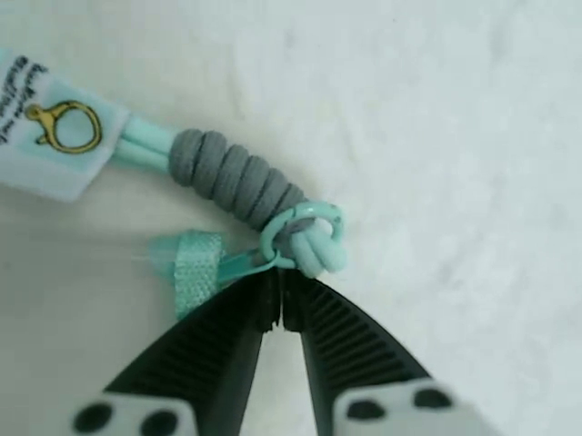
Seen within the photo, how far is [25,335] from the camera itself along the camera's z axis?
15.0cm

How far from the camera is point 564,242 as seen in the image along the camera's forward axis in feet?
0.482

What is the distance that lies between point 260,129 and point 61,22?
6.9 centimetres

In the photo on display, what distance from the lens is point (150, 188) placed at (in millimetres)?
139

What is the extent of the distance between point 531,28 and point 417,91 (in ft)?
0.131

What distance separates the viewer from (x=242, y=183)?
11.6cm

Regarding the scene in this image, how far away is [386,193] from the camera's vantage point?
14.1 cm

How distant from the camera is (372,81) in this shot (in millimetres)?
132

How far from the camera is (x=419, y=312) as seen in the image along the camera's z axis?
152 millimetres

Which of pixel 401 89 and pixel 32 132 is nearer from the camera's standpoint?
pixel 32 132

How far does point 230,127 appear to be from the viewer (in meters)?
0.136

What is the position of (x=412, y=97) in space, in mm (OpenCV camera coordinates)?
(37, -39, 134)

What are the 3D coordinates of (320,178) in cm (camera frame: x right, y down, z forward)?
(0.7, -1.4, 14.0)

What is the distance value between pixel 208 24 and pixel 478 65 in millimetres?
86

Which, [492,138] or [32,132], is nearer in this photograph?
[32,132]

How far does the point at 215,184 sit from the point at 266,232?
20 millimetres

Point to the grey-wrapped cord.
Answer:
[235, 177]
